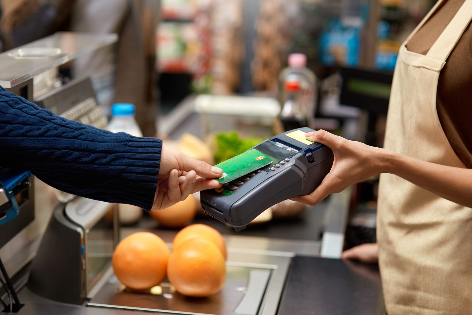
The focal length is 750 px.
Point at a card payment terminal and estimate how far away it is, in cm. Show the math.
Position in the image: (271, 179)
Endpoints: (211, 215), (325, 146)
Apparent size = √((325 − 211)² + (215 − 146)²) = 133 px
Actual size ≈ 18.0 cm
Depth = focal length × actual size ÷ apparent size = 750 × 18.0 ÷ 133 = 101.5 cm
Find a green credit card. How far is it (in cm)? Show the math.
Position in the image: (242, 165)
Endpoints: (216, 179), (266, 156)
Apparent size = √((266 − 216)² + (179 − 156)²) = 55 px
Actual size ≈ 7.6 cm
Depth = focal length × actual size ÷ apparent size = 750 × 7.6 ÷ 55 = 103.6 cm
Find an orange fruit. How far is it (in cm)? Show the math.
Position in the image: (140, 260)
Endpoints: (124, 285), (157, 236)
Apparent size = √((157 − 124)² + (285 − 236)²) = 59 px
Actual size ≈ 9.0 cm
Depth = focal length × actual size ÷ apparent size = 750 × 9.0 ÷ 59 = 114.4 cm
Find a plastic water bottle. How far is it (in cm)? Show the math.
Position in the image: (132, 129)
Endpoints: (123, 103), (129, 224)
Apparent size = √((129 − 123)² + (224 − 103)²) = 121 px
Actual size ≈ 22.1 cm
Depth = focal length × actual size ÷ apparent size = 750 × 22.1 ÷ 121 = 137.0 cm
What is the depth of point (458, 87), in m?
1.042
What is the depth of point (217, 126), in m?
1.795
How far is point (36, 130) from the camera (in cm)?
97.0
